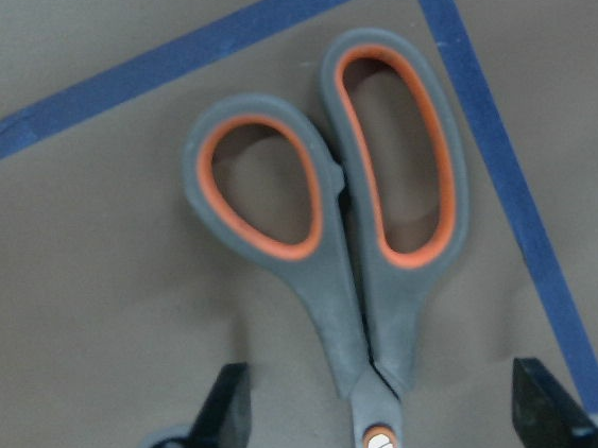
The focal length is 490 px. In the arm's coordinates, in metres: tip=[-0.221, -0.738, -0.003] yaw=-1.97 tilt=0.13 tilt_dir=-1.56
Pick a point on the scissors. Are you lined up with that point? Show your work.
Scissors: at (372, 358)
Spot straight below the gripper: (378, 375)
Offset right in the image ~ -0.004 m
Offset up in the image ~ 0.012 m
Image right, in the arm's axes = (cos(yaw), sin(yaw)) = (cos(-1.97), sin(-1.97)) = (-0.389, -0.921)
Image up, in the arm's axes = (-sin(yaw), cos(yaw)) = (0.921, -0.389)
Move = offset right * image right + offset up * image up = -0.004 * (-0.389, -0.921) + 0.012 * (0.921, -0.389) = (0.013, -0.001) m
New position = tip + move = (-0.221, -0.738) + (0.013, -0.001) = (-0.208, -0.739) m
Distance to move = sqrt(0.013**2 + (-0.001)**2) = 0.013 m
Lined up (within 0.02 m)? 0.013 < 0.02, so yes
